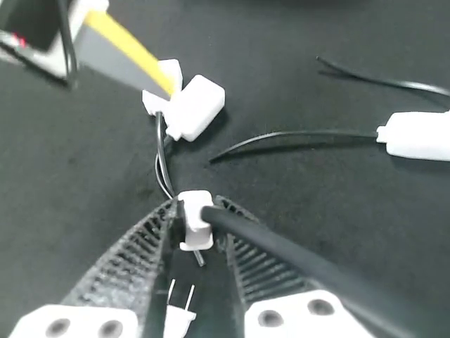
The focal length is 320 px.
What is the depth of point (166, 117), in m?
0.253
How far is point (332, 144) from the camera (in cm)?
24.6
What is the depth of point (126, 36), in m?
0.147
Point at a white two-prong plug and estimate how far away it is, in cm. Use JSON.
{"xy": [195, 226], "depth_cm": 12.4}
